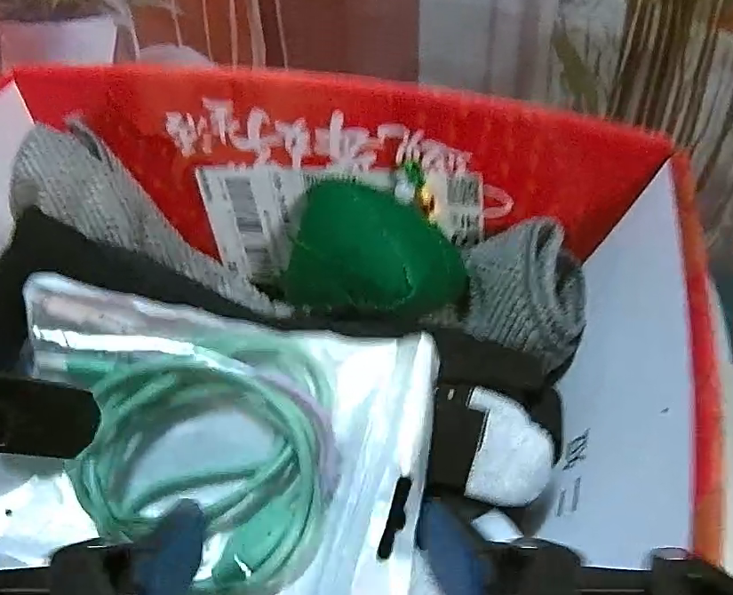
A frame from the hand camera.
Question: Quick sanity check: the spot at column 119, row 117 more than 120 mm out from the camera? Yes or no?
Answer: Yes

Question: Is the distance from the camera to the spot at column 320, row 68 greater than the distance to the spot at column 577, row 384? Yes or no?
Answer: Yes

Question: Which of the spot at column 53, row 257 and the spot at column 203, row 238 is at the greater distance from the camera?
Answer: I'd go with the spot at column 203, row 238.

